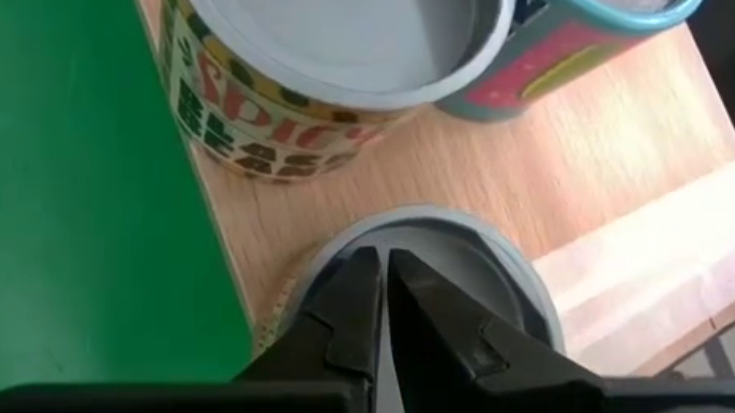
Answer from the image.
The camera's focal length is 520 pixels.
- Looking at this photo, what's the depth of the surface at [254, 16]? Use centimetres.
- ~8.0 centimetres
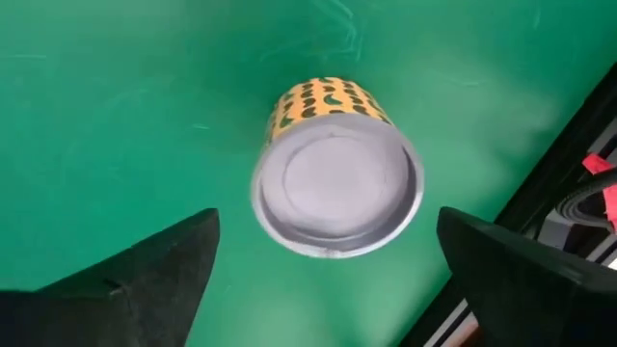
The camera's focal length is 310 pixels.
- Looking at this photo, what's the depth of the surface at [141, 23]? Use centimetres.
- ~15.3 centimetres
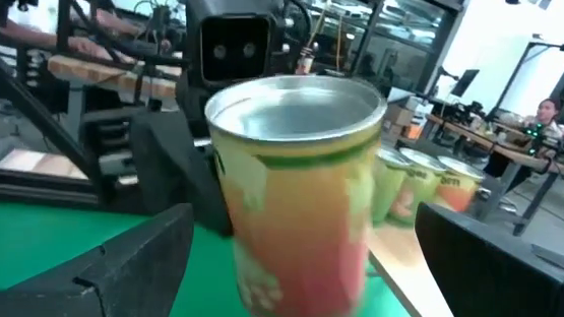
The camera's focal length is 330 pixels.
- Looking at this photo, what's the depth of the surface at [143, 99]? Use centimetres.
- ~145.4 centimetres
